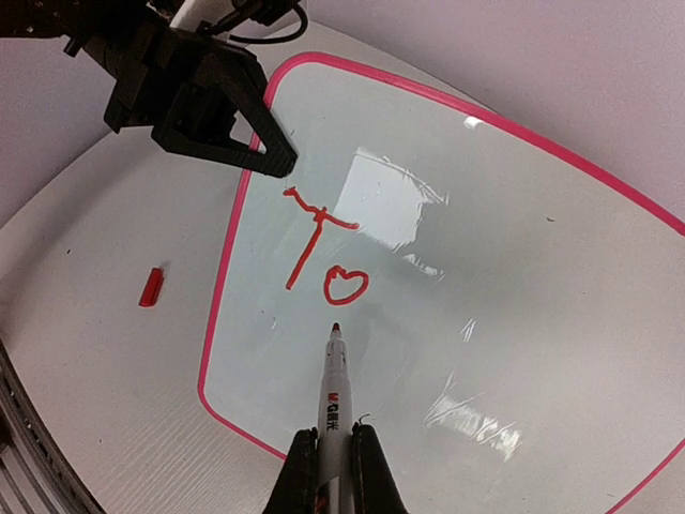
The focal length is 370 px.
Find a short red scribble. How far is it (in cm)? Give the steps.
Location: (336, 272)
Endpoints: (324, 282), (363, 292)
Apparent size = √((363 − 324)² + (292 − 282)²) = 40 px
Actual size ≈ 2.5 cm
Distance = focal length × actual size ÷ apparent size = 370 × 2.5 ÷ 40 = 23.1 cm
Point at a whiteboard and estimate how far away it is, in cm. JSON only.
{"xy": [500, 283], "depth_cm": 18.8}
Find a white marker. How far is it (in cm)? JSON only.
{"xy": [334, 487], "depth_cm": 7.6}
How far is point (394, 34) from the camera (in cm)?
55.1
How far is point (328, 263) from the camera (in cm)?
21.8
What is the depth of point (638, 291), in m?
0.16
